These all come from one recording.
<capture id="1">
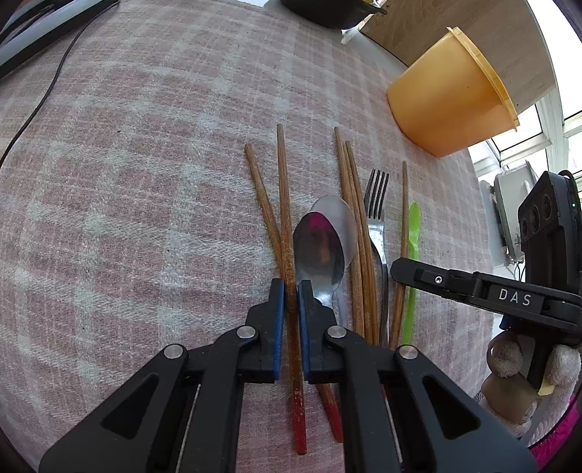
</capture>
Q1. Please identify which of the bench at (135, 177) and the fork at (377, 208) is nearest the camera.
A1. the bench

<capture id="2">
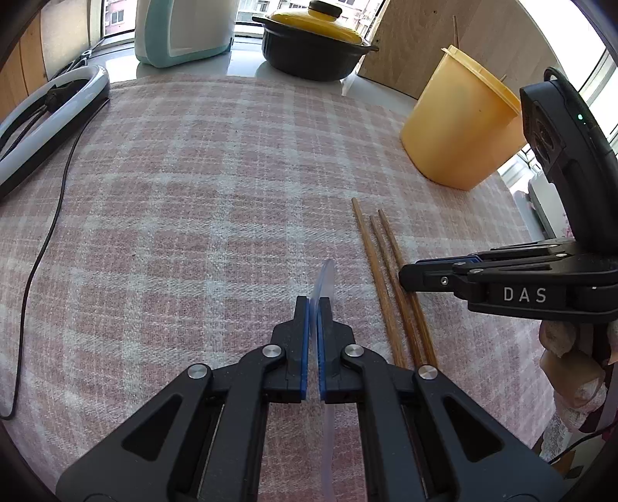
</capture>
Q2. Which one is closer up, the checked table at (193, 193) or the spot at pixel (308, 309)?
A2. the spot at pixel (308, 309)

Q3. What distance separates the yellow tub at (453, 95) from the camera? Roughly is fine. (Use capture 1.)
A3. approx. 16 centimeters

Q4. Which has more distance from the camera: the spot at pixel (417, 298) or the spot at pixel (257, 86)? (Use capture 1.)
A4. the spot at pixel (417, 298)

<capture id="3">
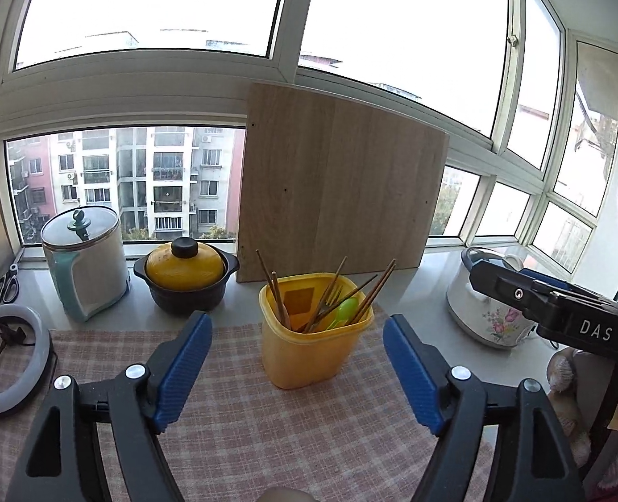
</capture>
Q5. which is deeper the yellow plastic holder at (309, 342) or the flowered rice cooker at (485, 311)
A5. the flowered rice cooker

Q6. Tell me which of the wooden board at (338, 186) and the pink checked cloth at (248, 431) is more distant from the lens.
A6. the wooden board

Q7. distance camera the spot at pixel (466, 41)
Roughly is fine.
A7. approx. 62 centimeters

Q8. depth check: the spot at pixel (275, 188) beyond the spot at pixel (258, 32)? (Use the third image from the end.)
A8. no

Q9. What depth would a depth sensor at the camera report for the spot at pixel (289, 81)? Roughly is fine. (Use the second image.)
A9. approx. 27 centimeters

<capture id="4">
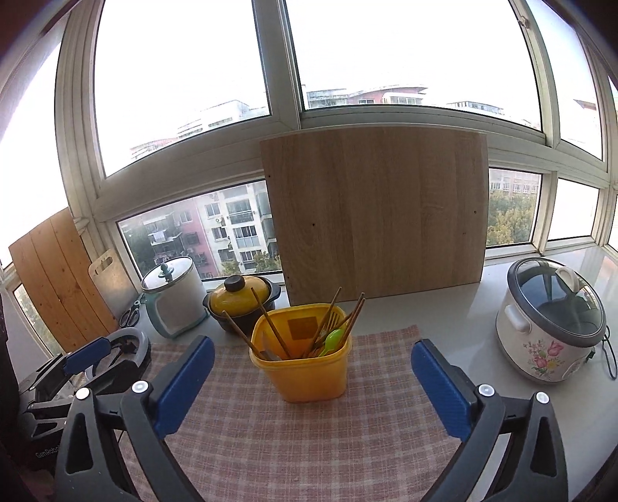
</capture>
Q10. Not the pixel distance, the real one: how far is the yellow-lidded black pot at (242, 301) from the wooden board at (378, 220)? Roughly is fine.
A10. approx. 36 centimeters

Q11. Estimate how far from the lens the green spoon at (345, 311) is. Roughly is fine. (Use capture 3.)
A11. approx. 38 centimeters

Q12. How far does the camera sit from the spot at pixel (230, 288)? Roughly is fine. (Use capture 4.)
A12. approx. 52 centimeters

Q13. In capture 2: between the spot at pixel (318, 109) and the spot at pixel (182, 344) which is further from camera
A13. the spot at pixel (318, 109)

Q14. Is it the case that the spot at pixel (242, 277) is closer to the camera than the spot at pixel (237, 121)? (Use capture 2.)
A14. yes

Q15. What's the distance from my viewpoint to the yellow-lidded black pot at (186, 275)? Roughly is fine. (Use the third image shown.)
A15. approx. 43 centimeters

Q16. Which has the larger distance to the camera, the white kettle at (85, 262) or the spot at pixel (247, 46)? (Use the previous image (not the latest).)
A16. the spot at pixel (247, 46)

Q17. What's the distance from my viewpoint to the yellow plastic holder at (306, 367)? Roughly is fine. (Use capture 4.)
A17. approx. 29 centimeters

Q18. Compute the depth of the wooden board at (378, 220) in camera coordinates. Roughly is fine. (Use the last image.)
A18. approx. 52 centimeters

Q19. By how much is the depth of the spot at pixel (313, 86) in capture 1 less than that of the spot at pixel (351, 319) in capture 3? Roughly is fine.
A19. 20 centimeters

